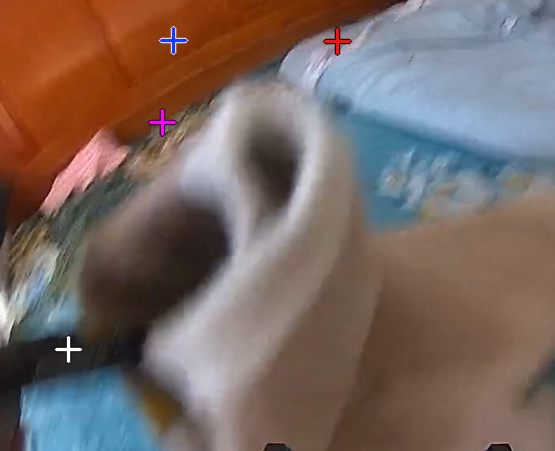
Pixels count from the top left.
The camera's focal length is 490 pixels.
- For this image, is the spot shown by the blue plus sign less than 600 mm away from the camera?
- No.
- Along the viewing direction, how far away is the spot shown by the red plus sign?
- 825 mm.
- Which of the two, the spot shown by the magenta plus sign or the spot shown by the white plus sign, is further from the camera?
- The spot shown by the magenta plus sign.
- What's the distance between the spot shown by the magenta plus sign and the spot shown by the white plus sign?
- 985 mm.
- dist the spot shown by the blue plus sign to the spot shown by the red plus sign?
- 440 mm.
